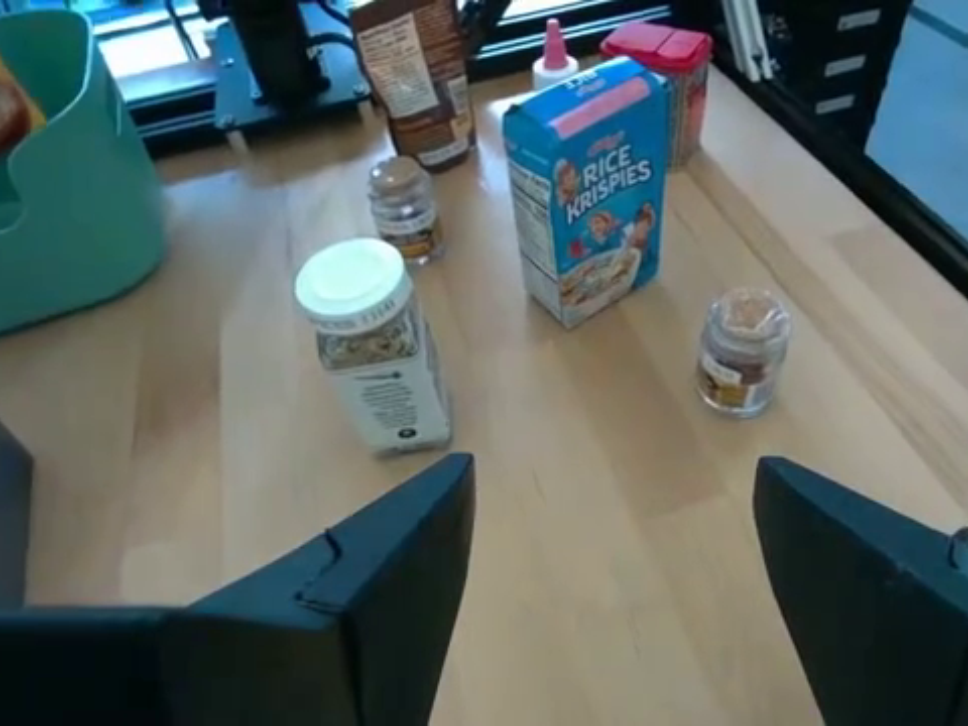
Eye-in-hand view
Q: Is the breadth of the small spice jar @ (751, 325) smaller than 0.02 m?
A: no
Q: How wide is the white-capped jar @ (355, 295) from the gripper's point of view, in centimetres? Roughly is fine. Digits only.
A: 5
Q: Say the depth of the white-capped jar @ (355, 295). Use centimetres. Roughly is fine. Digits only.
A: 25
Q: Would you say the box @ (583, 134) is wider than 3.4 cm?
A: yes
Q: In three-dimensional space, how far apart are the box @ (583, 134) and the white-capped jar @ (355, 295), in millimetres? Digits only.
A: 127
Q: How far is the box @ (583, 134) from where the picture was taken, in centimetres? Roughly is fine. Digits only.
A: 30
